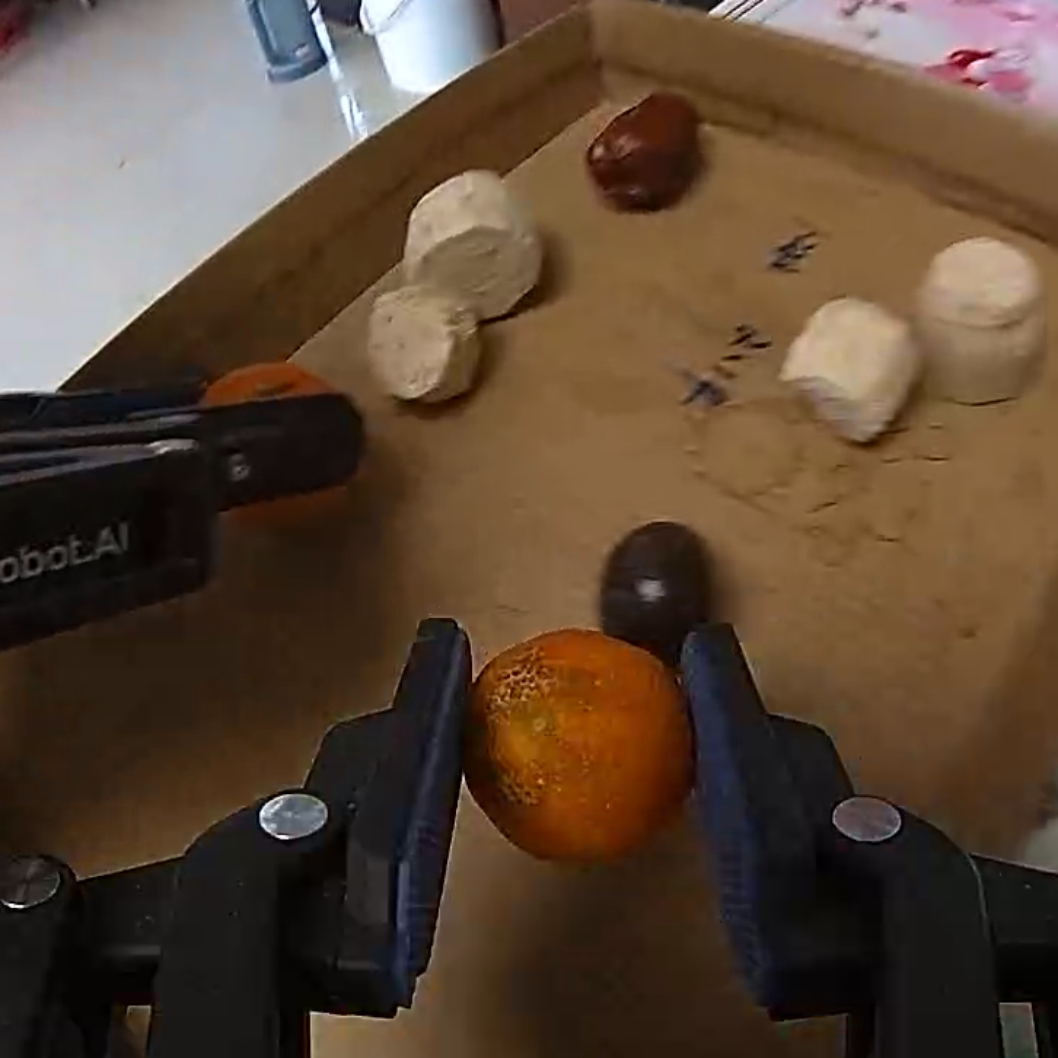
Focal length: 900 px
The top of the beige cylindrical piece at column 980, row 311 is 32 millimeters above the table.
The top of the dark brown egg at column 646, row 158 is 21 millimeters above the table.
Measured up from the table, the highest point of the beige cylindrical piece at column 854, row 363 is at 25 millimeters.
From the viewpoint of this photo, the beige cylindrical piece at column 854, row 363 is 176 millimeters away.
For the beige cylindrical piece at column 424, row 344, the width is 27 millimeters.
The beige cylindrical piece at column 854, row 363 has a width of 26 millimeters.
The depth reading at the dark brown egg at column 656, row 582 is 151 millimeters.
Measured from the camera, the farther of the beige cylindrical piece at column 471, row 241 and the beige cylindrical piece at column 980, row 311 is the beige cylindrical piece at column 471, row 241.
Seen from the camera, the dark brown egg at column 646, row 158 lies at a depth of 240 millimeters.
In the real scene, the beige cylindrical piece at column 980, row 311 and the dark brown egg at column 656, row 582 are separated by 90 millimeters, point to point.
